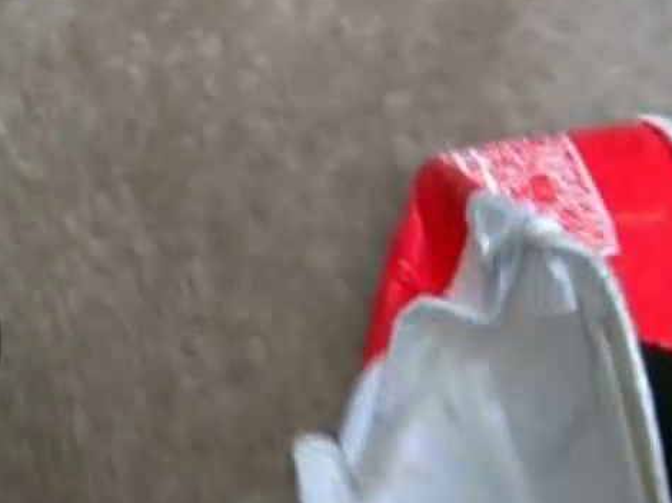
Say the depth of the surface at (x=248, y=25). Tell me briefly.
About 16.2 cm from the camera.
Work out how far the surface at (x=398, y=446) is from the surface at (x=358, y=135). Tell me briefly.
approx 5.6 cm
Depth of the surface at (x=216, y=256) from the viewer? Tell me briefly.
The camera is 14.6 cm from the surface at (x=216, y=256).
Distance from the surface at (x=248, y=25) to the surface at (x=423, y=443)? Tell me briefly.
I get 8.1 cm.
